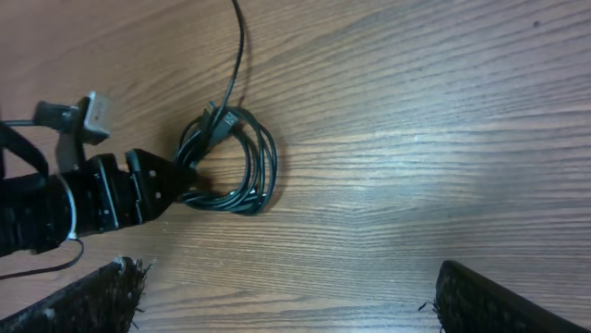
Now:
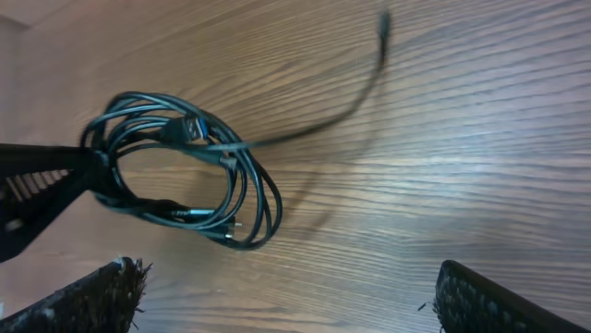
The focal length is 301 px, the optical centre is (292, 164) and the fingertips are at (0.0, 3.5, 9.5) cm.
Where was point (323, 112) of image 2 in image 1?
[274, 97]
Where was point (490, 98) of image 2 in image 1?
[422, 74]
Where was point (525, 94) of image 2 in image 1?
[450, 69]
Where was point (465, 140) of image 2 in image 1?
[404, 113]
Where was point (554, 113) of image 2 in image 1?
[474, 84]
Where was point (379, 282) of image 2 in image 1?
[336, 254]
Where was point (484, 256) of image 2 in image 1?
[424, 218]
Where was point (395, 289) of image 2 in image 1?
[351, 259]
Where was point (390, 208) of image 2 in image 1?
[341, 183]
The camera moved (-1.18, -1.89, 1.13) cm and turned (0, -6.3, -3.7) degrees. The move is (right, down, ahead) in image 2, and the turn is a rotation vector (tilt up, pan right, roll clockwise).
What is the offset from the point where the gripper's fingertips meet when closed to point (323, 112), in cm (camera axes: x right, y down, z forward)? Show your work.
Match in image 1: (274, 97)
Lens distortion: small
With the camera's turn undone = (274, 97) rotated by (0, 6.3, 3.7) degrees = (311, 97)
Disparity in y = 97 - 112 = -15 px
Pixels from centre = 97 - 164 = -67 px
Depth = (focal length · move down - pixels from centre · move ahead) / disparity = (301 · (-1.89) - (-67) · 1.13) / (-15) = (-568.89 - (-75.71)) / (-15) = -493.18 / (-15) = 32.9 cm
Right of the camera = (x - centre x) · depth / focal length = (323 - 292) · 32.9 / 301 = 3.4 cm
Down from the camera = (y - centre y) · depth / focal length = (112 - 164) · 32.9 / 301 = -5.7 cm
Offset = (right, down, depth) - fingertips = (3.4, -5.7, 32.9) - (0.0, 3.5, 9.5) = (3.4, -9.2, 23.4) cm
Would closing now pinch that exact spot? no
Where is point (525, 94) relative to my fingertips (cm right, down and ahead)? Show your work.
Match in image 1: (450, 69)
Lens distortion: small
With the camera's turn undone = (450, 69) rotated by (0, 6.3, 3.7) degrees = (501, 75)
Disparity in x = 501 - 525 = -24 px
Pixels from centre = 501 - 292 = 209 px
Depth = (focal length · move right - pixels from centre · move ahead) / disparity = (301 · (-1.18) - 209 · 1.13) / (-24) = (-355.18 - 236.17) / (-24) = -591.35 / (-24) = 24.6 cm
Right of the camera ≈ 19.3 cm
Down from the camera ≈ -5.8 cm
Offset = (right, down, depth) - fingertips = (19.3, -5.8, 24.6) - (0.0, 3.5, 9.5) = (19.3, -9.3, 15.1) cm
Would closing now pinch that exact spot? no
